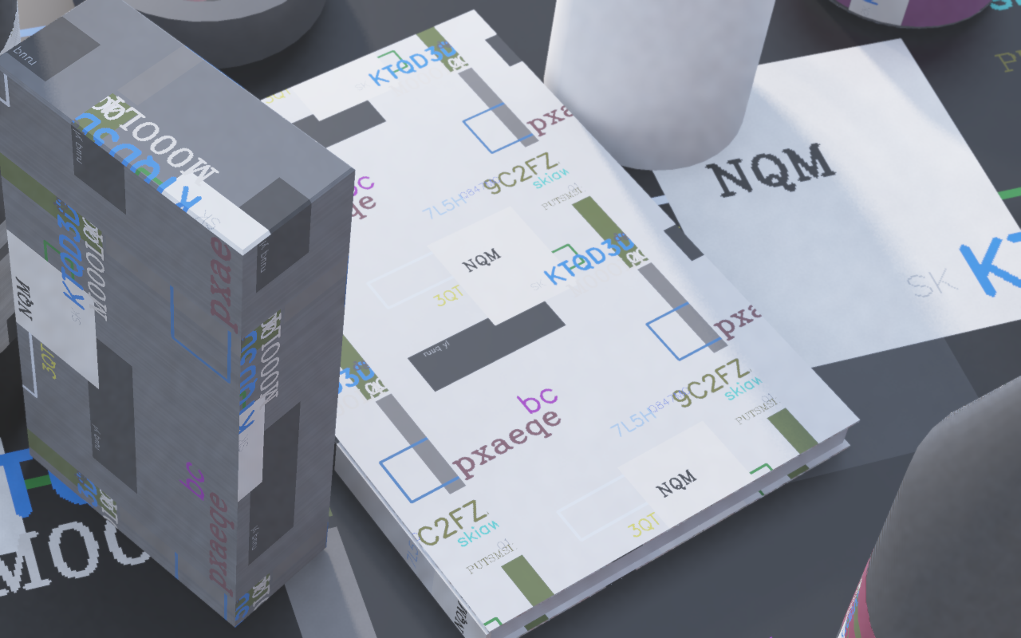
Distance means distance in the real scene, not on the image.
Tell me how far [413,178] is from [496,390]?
3.65 inches

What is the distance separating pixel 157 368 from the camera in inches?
24.14

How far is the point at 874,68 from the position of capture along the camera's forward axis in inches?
33.80

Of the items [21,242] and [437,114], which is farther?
[437,114]

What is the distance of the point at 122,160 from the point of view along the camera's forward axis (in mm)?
560

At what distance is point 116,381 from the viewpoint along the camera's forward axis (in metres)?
0.636

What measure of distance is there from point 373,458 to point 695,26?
18.2 centimetres

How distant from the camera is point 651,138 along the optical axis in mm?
801

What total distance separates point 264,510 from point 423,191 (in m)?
0.167

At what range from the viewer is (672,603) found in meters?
0.702

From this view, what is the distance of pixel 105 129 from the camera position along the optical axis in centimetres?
56.5

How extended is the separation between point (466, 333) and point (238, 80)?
0.147m

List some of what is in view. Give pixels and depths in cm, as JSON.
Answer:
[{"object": "book", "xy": [535, 341], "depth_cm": 74.1}]

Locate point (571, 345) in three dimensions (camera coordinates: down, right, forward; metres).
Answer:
(0.009, 0.020, 0.741)

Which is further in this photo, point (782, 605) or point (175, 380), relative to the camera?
point (782, 605)

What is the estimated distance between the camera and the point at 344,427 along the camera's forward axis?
0.712 m

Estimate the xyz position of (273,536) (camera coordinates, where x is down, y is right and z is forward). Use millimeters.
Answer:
(63, -69, 662)

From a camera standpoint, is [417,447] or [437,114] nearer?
[417,447]
